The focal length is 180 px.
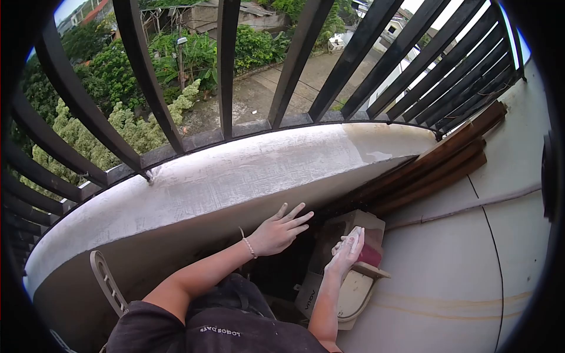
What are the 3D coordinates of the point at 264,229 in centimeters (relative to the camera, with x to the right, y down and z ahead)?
(-3.9, 13.0, 42.8)

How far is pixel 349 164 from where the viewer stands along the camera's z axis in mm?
521

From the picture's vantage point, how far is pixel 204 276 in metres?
0.317

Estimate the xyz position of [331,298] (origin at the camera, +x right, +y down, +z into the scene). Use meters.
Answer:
(0.138, 0.325, 0.387)

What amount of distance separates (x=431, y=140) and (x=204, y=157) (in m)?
1.110

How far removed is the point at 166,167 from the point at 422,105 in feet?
2.889

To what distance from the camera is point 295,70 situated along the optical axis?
252 mm

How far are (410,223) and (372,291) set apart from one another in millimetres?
456

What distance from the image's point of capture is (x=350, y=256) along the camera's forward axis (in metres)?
0.445

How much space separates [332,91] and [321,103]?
2.06 inches

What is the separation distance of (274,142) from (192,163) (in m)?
0.231

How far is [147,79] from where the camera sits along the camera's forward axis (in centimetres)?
15.7

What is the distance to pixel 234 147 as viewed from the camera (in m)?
0.466

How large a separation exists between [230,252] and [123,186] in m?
0.356

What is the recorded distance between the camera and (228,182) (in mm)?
424

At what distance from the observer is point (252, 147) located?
475mm

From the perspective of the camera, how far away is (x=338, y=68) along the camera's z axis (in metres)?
0.300

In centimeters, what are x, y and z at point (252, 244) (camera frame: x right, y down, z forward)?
(-6.4, 16.1, 40.2)
